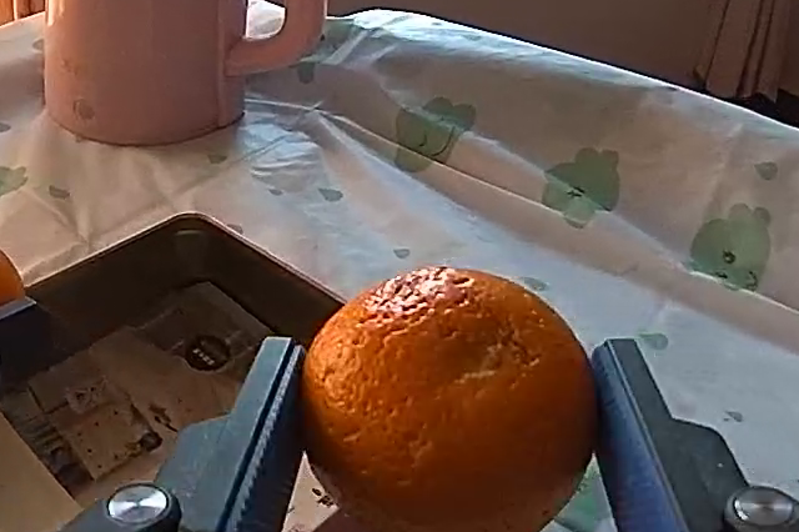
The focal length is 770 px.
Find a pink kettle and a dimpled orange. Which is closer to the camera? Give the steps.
Pink kettle: at (154, 51), depth: about 43.0 cm
Dimpled orange: at (445, 384), depth: about 9.9 cm
Comparison: 9.9 < 43.0
Closer: dimpled orange
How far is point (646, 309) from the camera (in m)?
0.360
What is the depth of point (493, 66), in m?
0.477
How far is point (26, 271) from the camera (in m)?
0.321
